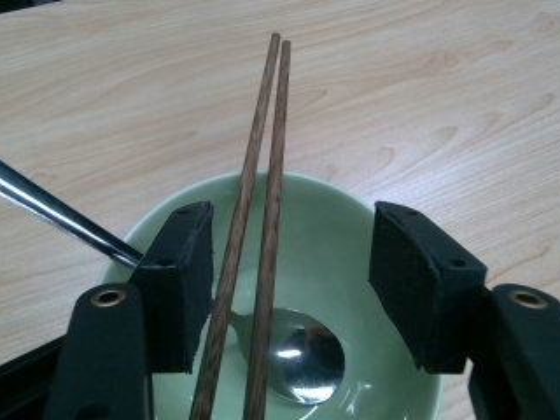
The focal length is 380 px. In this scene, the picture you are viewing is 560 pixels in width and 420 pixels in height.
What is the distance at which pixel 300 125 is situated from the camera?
0.258 metres

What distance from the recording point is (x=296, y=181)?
0.510 ft

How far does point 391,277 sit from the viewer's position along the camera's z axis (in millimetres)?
93

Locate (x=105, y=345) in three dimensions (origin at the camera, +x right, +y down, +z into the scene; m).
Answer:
(-0.026, 0.021, 0.055)

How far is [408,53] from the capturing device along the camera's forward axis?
297 mm

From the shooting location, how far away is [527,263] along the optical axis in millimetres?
221

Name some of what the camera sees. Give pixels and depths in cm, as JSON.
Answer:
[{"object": "green bowl", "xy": [340, 228], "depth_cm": 16.2}]

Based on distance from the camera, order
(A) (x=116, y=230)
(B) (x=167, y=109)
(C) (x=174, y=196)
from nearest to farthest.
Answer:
1. (C) (x=174, y=196)
2. (A) (x=116, y=230)
3. (B) (x=167, y=109)

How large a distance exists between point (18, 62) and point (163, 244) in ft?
0.920

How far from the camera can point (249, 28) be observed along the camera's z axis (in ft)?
0.984

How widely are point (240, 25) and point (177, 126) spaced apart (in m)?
0.112

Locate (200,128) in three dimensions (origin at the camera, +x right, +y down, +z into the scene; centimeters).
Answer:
(-5.4, -5.5, 25.1)

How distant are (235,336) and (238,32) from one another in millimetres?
234

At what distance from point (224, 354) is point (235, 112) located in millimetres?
159

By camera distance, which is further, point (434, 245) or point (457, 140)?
point (457, 140)

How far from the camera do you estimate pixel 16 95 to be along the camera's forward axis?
254 millimetres

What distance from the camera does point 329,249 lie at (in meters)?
0.172

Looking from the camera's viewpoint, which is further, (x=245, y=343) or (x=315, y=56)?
(x=315, y=56)
